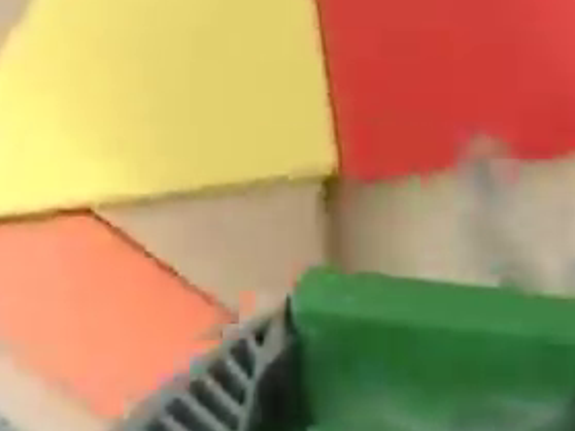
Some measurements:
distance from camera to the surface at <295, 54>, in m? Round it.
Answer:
Somewhere near 0.13 m.
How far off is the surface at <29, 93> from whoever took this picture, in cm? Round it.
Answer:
Estimated at 14 cm.
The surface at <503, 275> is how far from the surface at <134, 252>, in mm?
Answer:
56 mm or so.
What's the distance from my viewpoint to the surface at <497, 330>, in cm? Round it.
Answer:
The camera is 11 cm from the surface at <497, 330>.
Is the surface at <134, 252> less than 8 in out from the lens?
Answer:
Yes.
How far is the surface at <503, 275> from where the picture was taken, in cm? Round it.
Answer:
I'd estimate 14 cm.
